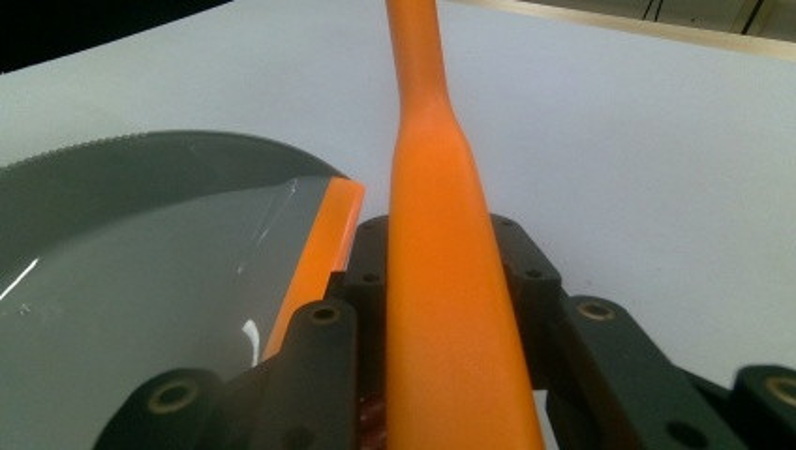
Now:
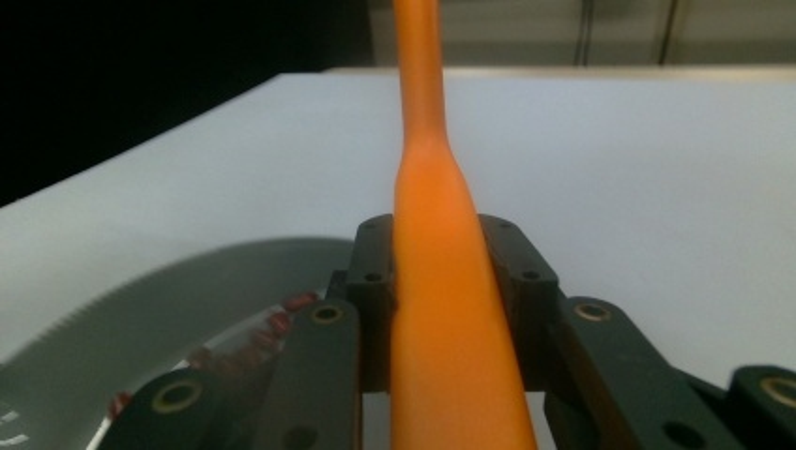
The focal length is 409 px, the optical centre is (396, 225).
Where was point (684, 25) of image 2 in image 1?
out of view
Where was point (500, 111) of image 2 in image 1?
[509, 51]
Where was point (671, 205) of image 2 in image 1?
[648, 195]
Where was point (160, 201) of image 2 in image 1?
[127, 93]
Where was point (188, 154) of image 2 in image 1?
[172, 46]
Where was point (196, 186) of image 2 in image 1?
[167, 83]
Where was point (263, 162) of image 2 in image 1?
[242, 67]
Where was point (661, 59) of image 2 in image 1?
[748, 18]
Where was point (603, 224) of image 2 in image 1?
[563, 202]
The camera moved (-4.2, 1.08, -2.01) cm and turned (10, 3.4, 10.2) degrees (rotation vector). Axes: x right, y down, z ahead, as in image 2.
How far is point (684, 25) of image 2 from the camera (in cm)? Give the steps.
Match in image 1: out of view, so can't triangulate
Depth by eye ≈ 112.2 cm
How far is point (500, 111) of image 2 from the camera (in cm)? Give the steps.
Match in image 1: (509, 51)
Lens distortion: small
With the camera's turn undone = (509, 51) rotated by (-10, -3.4, -10.2) degrees = (453, 118)
Parallax in x = 453 - 500 = -47 px
Pixels from centre = 453 - 396 = 57 px
Depth = (focal length × move right - pixels from centre × move ahead) / parallax = (409 × (-4.2) - 57 × (-2.01)) / (-47) = (-1717.8 - (-114.57)) / (-47) = -1603.23 / (-47) = 34.1 cm
